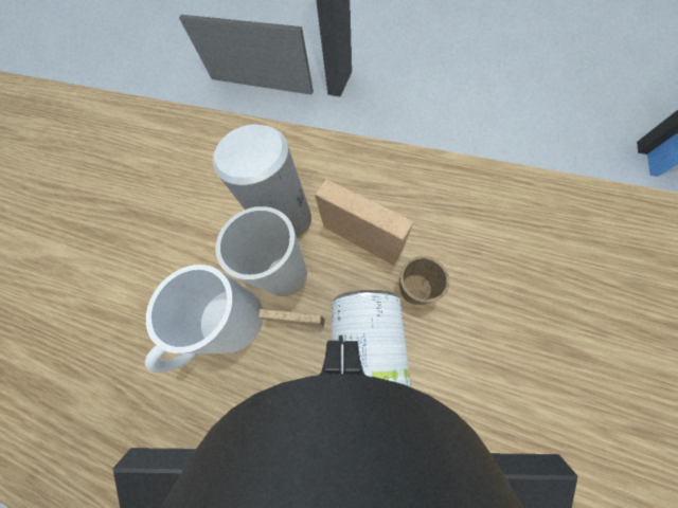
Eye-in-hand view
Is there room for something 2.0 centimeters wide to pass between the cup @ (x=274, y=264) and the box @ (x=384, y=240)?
Yep
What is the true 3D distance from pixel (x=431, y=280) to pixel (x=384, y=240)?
7.3 centimeters
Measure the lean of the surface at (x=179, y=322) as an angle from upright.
1 degree
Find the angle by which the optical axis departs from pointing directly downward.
23 degrees
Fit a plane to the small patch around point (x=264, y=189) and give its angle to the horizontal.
90 degrees
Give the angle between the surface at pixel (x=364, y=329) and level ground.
5 degrees
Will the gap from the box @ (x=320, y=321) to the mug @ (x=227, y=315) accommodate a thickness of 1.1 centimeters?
Nope
